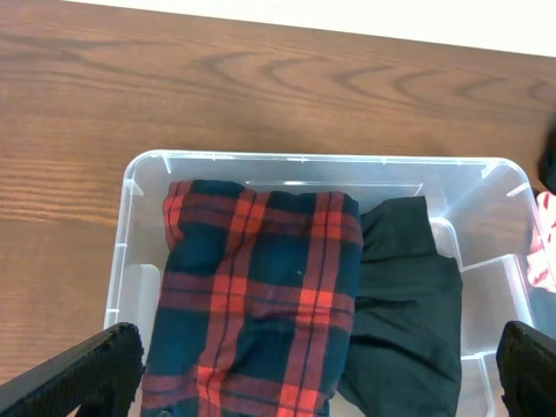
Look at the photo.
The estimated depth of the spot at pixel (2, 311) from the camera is 0.406 m.
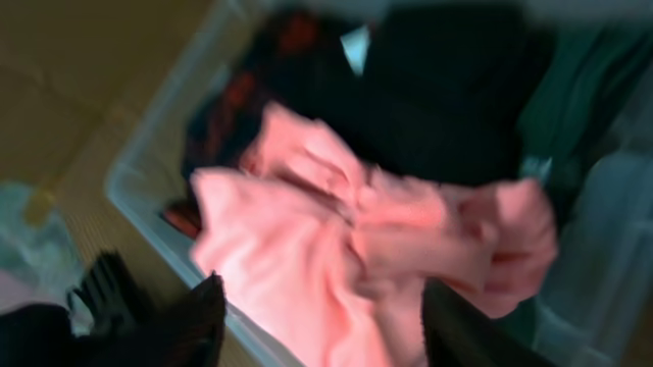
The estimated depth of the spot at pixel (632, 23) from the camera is 0.171 m.
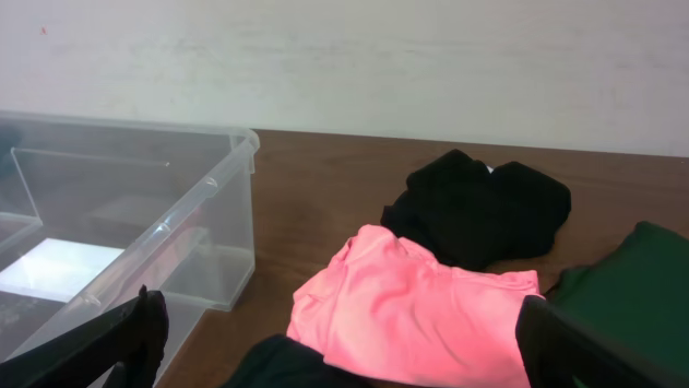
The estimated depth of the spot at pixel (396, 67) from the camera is 0.552 m.
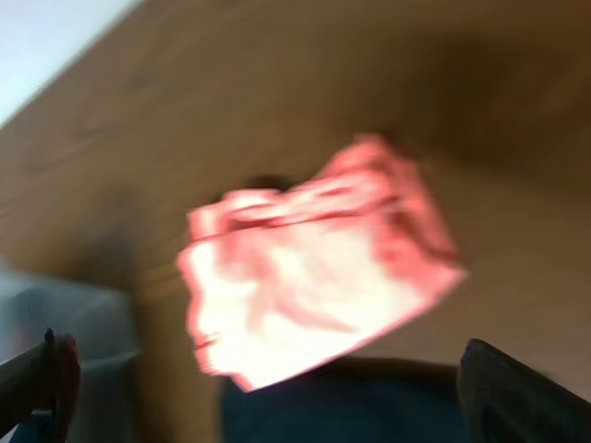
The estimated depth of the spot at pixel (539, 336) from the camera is 0.240 m.
